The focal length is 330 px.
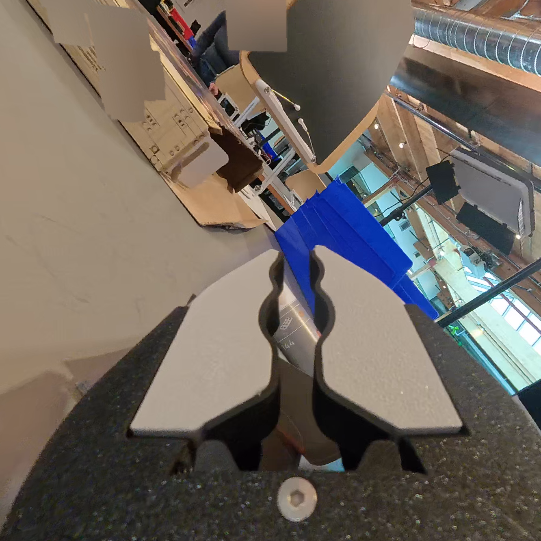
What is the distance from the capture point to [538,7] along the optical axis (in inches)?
105.07

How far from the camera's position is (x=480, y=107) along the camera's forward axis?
2818 millimetres

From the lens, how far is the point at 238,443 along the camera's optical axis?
0.071 metres

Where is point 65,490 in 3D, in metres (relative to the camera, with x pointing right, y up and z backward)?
(-0.033, -0.037, -0.057)

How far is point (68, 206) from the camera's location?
21.3cm

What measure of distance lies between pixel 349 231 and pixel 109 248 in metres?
0.437

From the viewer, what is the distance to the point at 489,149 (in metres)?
4.305

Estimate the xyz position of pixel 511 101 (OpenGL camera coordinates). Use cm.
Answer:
(208.1, 144.3, -262.7)

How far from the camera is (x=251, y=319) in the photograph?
9.0cm

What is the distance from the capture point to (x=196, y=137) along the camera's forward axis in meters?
0.357

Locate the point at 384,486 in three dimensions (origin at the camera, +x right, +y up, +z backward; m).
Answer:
(0.018, -0.034, -0.049)

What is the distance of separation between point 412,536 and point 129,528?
0.040 meters

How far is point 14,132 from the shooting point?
218mm

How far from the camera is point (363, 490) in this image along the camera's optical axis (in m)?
0.049
